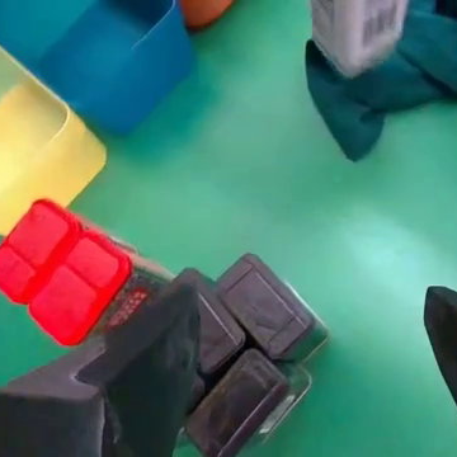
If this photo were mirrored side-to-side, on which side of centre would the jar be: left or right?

left

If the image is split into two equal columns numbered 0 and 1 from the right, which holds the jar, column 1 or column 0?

column 0

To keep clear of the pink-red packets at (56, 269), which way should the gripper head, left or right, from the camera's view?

right

